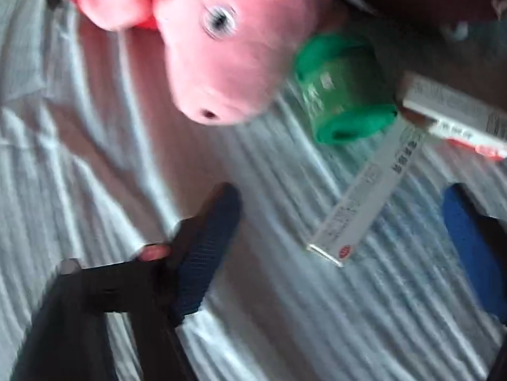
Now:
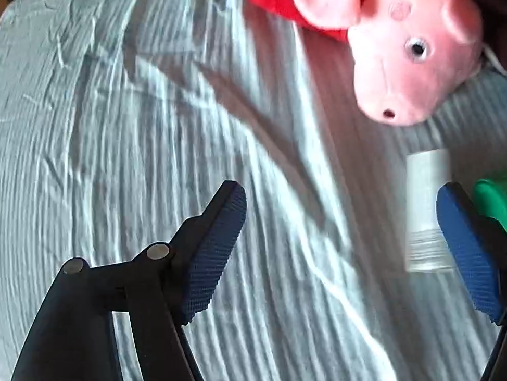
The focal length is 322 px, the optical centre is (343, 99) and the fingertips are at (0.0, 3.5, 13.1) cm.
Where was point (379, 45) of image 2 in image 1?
[177, 29]
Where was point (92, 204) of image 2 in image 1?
[1, 270]
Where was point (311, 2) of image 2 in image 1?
[96, 3]
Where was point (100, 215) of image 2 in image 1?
[8, 280]
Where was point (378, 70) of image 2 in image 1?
[180, 62]
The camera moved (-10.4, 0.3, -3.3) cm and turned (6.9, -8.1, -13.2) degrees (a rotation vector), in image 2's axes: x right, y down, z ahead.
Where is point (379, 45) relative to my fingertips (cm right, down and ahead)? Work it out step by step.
Same point in image 1: (177, 29)
Lens distortion: too large to triangulate
Estimated depth ~ 18.9 cm
Right of the camera = (x - centre x) * depth / focal length = (379 - 343) * 18.9 / 322 = 2.1 cm
Down from the camera = (y - centre y) * depth / focal length = (45 - 99) * 18.9 / 322 = -3.2 cm
From the fingertips = (right, down, depth) - fingertips = (2.1, -3.2, 18.9) - (0.0, 3.5, 13.1) = (2.1, -6.7, 5.8) cm
Would closing now pinch that exact spot? no
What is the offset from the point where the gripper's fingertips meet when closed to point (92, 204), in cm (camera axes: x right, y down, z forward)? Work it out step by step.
Same point in image 1: (1, 270)
Lens distortion: too large to triangulate
Estimated depth ~ 17.1 cm
Right of the camera ~ -18.1 cm
Down from the camera ~ 7.5 cm
From the fingertips = (right, down, depth) - fingertips = (-18.1, 7.5, 17.1) - (0.0, 3.5, 13.1) = (-18.1, 4.0, 4.0) cm
Would closing now pinch that exact spot? no
